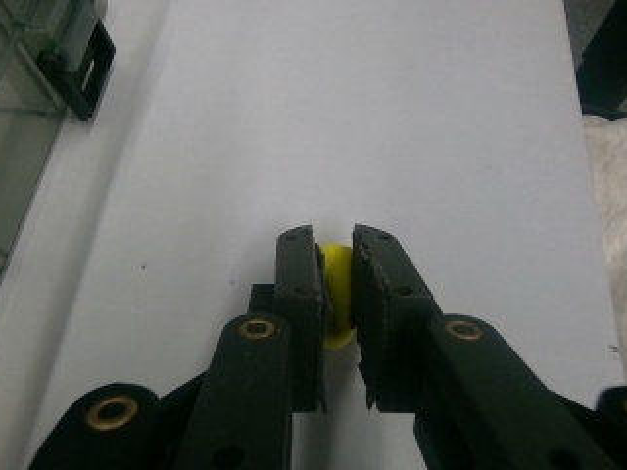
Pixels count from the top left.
- Can you tell how far point 100,36 is from the camera?
a) 122 mm
b) 87 mm
c) 171 mm
d) 62 mm
- a
- I need the actual distance from point 167,181 to point 359,32, not the on-screen one.
a) 129 mm
b) 58 mm
c) 86 mm
- c
- I want to know how far point 100,36 is from point 373,20.
a) 92 mm
b) 57 mm
- a
- depth from camera for point 167,181
a) 67 mm
b) 124 mm
- b
- Tell me the distance from the camera to point 359,32.
a) 94 mm
b) 152 mm
- b
- Can you see whether point 2,237 or point 373,20 is farther from the camera?
a) point 373,20
b) point 2,237
- a
- Let me know the depth of point 40,143.
a) 16 mm
b) 60 mm
c) 116 mm
d) 31 mm
- c
